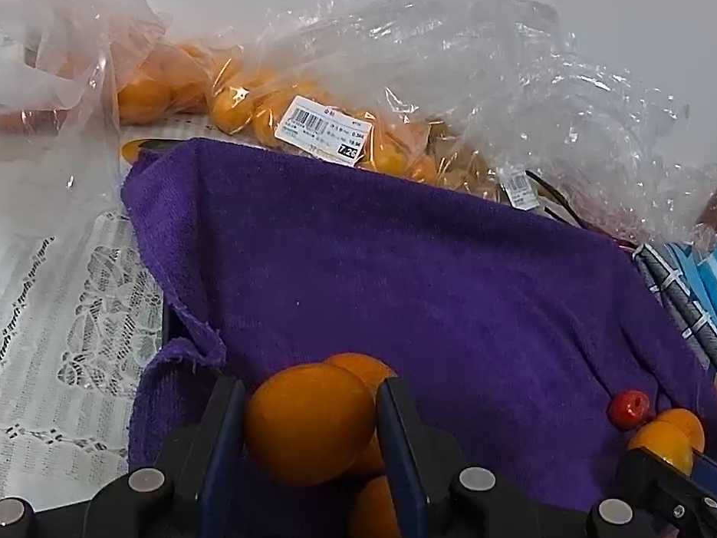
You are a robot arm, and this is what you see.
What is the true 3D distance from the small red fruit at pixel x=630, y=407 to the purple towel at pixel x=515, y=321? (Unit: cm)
around 8.7 cm
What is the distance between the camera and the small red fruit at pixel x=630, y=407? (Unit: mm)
around 206 mm
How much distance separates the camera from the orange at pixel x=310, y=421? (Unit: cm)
around 10.5 cm
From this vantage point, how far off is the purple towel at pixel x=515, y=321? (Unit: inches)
around 10.0 in
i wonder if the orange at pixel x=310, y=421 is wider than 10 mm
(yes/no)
yes
